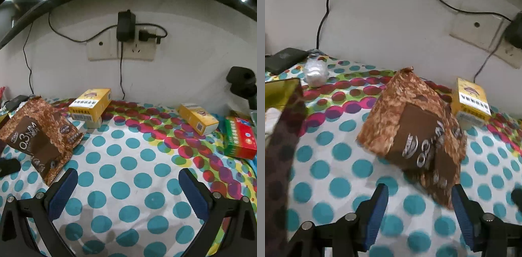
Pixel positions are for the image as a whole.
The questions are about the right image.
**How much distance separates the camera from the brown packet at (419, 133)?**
5.0 in

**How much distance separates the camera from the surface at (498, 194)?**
6.2 in

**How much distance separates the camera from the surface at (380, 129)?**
4.5 in

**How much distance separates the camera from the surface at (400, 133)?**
4.7 in

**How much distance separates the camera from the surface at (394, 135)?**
4.6 in

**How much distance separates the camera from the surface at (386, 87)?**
5.4 in

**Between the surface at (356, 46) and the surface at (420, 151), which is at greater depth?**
the surface at (356, 46)

